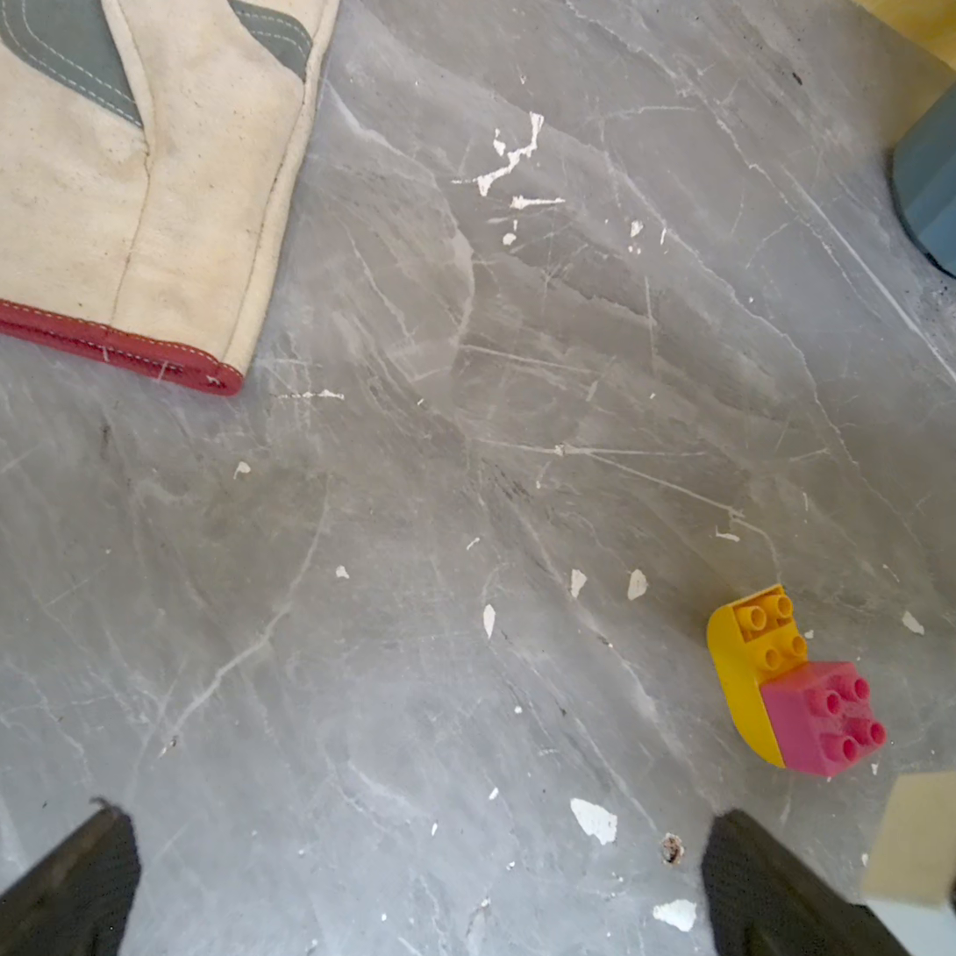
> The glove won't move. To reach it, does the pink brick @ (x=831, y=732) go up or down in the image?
up
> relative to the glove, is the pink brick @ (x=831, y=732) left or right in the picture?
right
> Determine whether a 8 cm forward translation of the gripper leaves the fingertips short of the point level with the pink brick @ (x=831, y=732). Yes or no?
yes
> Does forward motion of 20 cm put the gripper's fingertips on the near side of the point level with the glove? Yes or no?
no
